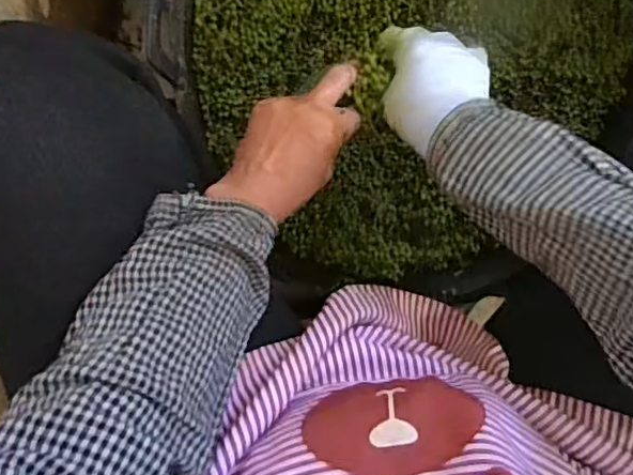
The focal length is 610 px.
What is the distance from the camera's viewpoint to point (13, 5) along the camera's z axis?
21.15 inches

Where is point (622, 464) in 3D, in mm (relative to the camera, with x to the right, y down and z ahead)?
(188, 136, 388)

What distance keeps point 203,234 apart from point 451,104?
0.178m

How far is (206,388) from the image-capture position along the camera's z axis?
35.7 centimetres

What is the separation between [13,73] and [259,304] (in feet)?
0.657

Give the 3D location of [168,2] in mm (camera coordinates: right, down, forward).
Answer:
(-121, -193, 486)

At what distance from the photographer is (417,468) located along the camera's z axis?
0.347 m

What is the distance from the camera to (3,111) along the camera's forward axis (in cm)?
35.7

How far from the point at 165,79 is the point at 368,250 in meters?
0.235

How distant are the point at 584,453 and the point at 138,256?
11.53 inches

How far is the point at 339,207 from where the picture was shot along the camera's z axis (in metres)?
0.581

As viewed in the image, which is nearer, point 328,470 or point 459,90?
point 328,470

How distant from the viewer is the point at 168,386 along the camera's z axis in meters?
0.330

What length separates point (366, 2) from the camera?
557 millimetres

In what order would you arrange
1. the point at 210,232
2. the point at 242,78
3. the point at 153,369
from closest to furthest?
the point at 153,369 < the point at 210,232 < the point at 242,78

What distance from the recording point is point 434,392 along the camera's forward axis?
0.372m

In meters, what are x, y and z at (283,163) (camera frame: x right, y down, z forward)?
(-0.021, -0.051, 0.409)

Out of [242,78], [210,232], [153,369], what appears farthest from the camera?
[242,78]

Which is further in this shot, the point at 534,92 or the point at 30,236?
the point at 534,92

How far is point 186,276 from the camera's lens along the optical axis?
361mm

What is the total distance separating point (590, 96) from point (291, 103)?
0.318m

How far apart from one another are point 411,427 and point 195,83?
33.7cm

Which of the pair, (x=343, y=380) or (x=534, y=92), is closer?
(x=343, y=380)
